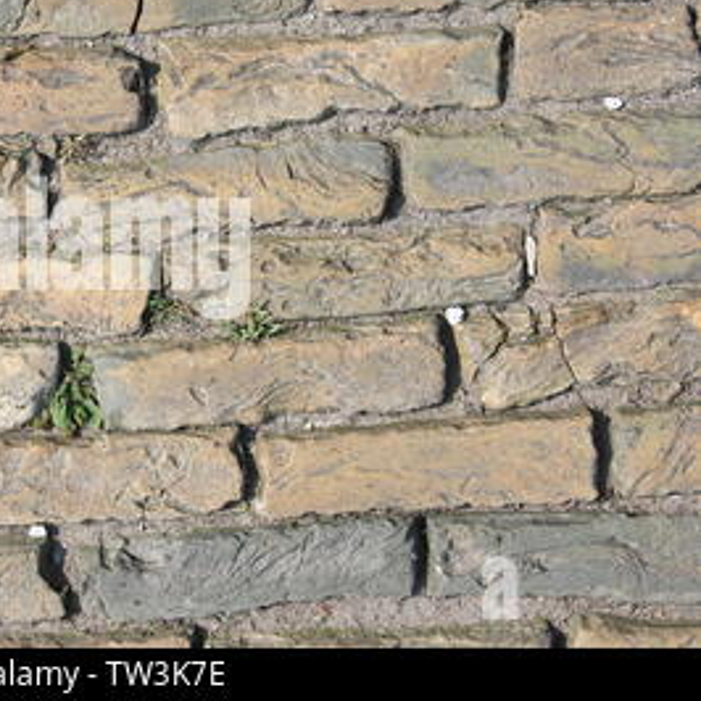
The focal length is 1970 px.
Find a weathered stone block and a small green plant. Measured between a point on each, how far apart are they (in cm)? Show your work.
Weathered stone block: pixel (267, 378), depth ≈ 116.6 cm
Small green plant: pixel (72, 399), depth ≈ 116.9 cm
Offset in the image plane ≈ 11.6 cm
Depth offset = 116.9 - 116.6 = 0.3 cm
Straight-line distance = sqrt(offset in the image plane^2 + depth offset^2) = sqrt(11.6^2 + 0.3^2) = 11.6 cm
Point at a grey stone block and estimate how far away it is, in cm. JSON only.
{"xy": [241, 570], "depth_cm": 117.4}
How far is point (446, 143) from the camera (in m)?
1.17
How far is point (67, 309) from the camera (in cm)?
116.7
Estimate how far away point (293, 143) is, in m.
1.17
